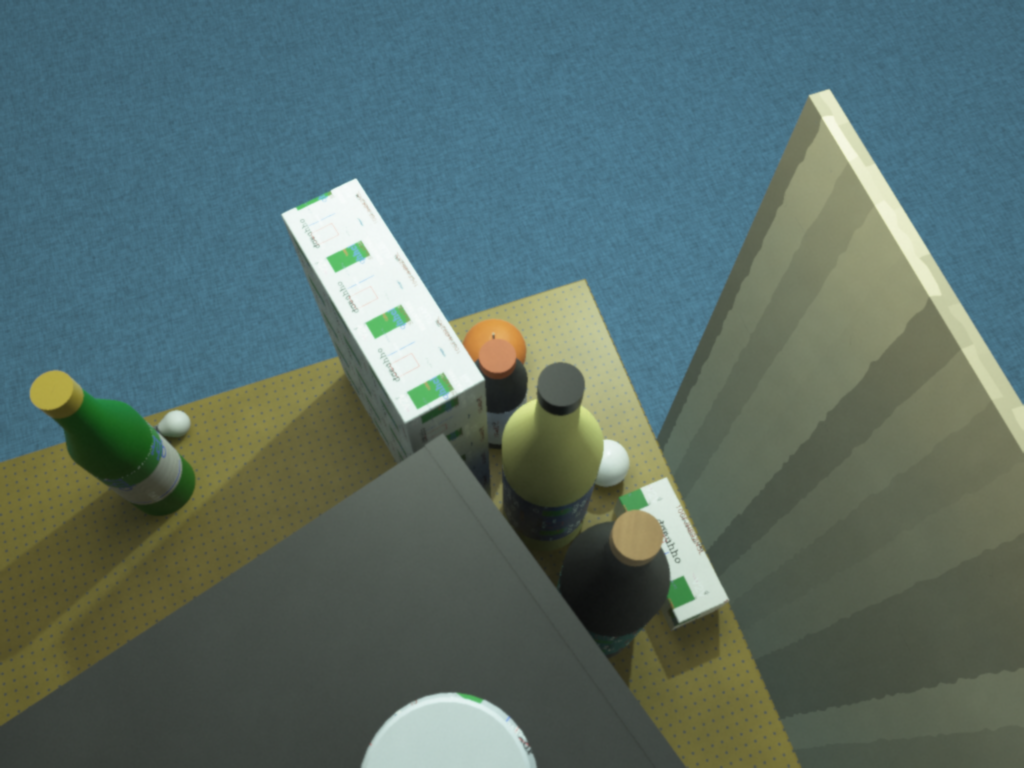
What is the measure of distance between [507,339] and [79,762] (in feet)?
1.615

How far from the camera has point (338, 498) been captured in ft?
2.830

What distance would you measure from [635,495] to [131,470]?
0.423m

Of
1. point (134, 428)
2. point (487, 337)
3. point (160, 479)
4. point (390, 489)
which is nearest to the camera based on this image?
point (390, 489)

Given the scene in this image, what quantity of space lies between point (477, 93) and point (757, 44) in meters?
0.626

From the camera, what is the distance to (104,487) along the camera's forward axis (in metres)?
0.866

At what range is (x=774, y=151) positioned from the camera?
6.299ft

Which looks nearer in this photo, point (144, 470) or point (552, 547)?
point (144, 470)

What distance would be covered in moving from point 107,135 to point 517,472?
1619 millimetres

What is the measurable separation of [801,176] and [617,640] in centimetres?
46.6

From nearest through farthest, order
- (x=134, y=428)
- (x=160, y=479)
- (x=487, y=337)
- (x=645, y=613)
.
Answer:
1. (x=645, y=613)
2. (x=134, y=428)
3. (x=160, y=479)
4. (x=487, y=337)

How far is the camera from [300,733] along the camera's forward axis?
0.519 meters

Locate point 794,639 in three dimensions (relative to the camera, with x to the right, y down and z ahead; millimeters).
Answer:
(390, 353, 1281)

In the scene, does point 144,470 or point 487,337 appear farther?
point 487,337

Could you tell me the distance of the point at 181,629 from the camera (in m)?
0.541

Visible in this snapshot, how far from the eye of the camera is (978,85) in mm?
1990

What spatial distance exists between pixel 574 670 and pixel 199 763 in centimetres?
21.4

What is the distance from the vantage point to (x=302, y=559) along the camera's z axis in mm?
557

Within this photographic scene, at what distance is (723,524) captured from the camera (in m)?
1.425

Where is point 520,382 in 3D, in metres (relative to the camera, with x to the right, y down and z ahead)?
(0.007, -0.001, 0.777)

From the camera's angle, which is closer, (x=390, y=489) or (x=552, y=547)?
(x=390, y=489)

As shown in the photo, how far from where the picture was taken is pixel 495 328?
0.870 metres

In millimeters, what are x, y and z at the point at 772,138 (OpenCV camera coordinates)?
(543, -511, 1933)
